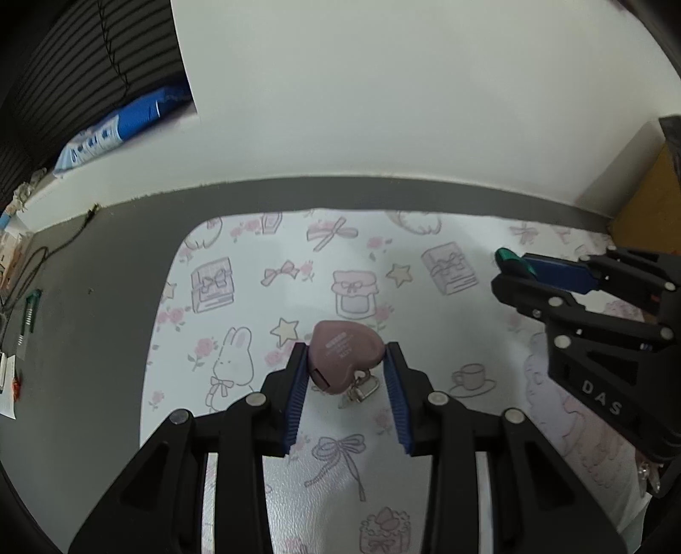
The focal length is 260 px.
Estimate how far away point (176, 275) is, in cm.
18.8
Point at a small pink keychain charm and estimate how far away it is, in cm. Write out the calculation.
Pixel: (344, 349)
Edges: (338, 394), (351, 321)
Apparent size = √((351 − 338)² + (394 − 321)²) = 74 px
Real size ≈ 3.2 cm
Depth = focal length × real size / apparent size = 260 × 3.2 / 74 = 11.2 cm
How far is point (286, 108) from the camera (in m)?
0.179
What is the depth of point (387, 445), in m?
0.132
